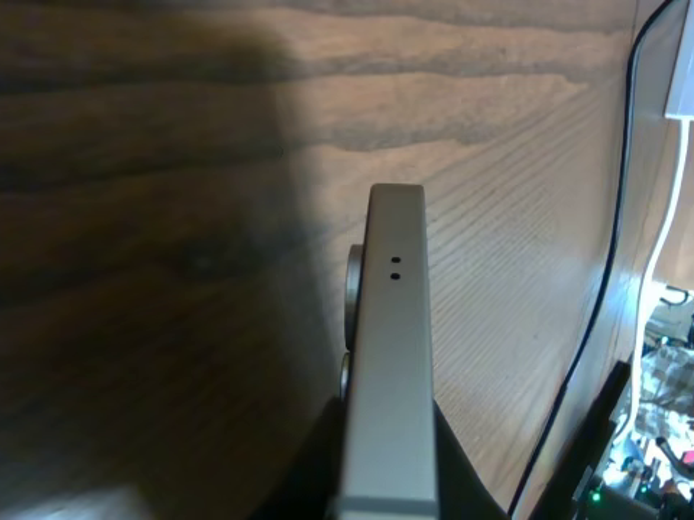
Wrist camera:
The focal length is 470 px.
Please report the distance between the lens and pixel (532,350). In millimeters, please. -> Roughly 259 millimeters from the viewpoint.
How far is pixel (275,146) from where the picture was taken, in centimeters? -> About 9.0 centimeters.
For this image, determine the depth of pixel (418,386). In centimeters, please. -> The camera is 6.7 centimeters from pixel (418,386).
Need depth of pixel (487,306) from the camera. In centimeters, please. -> Roughly 19.1 centimeters.
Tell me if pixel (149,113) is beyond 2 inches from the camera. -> Yes
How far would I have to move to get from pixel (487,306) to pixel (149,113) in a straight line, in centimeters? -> My estimate is 15.4 centimeters.
